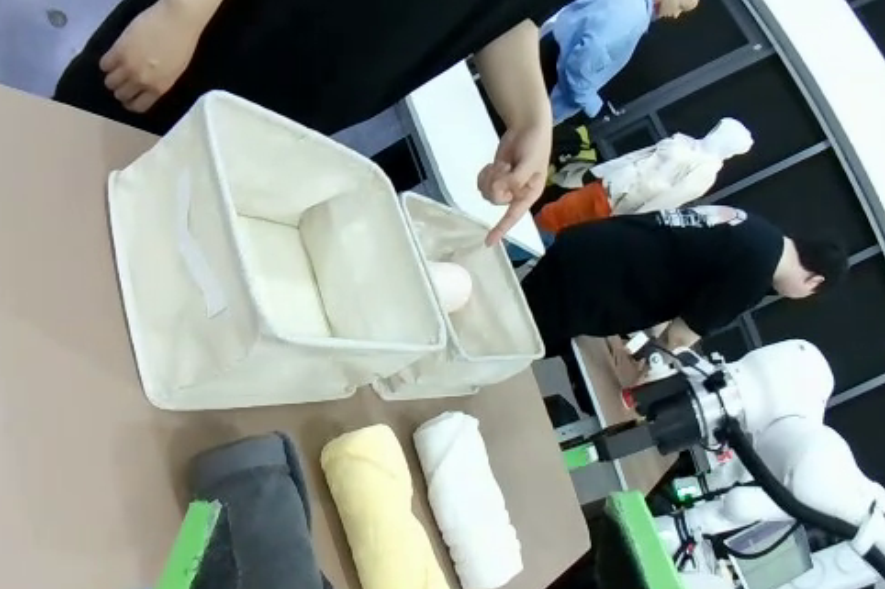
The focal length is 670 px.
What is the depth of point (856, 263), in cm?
389.3
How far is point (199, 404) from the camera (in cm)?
51.7
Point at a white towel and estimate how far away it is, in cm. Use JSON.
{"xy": [465, 494], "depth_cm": 73.6}
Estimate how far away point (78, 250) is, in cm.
47.6
